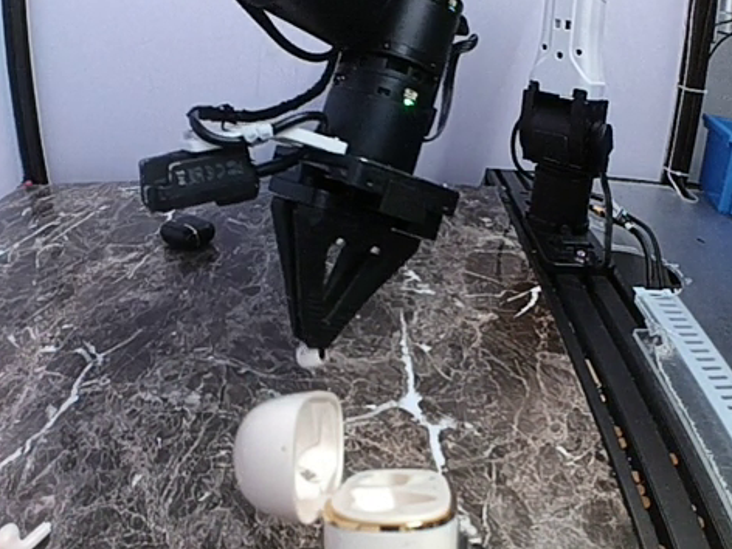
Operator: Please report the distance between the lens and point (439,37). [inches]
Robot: Roughly 9.7 inches from the viewpoint.
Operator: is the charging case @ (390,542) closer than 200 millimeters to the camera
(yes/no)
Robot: yes
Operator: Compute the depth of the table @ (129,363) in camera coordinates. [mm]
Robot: 337 millimeters, roughly.
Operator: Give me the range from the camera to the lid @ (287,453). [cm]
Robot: Close to 8.1 centimeters.
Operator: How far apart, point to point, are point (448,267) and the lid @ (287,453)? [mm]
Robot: The distance is about 394 millimeters.
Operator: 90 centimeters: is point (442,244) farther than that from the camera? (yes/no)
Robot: no
